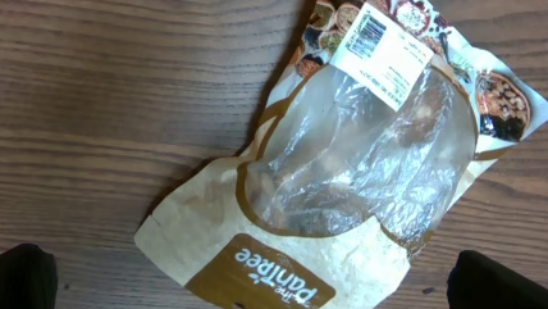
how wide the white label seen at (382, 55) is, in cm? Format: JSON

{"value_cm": 4.4}

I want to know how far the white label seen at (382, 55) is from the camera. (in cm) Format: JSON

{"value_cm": 21.6}

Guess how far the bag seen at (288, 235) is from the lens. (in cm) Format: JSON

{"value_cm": 22.2}

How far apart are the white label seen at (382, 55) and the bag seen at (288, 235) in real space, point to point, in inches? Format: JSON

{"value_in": 4.2}

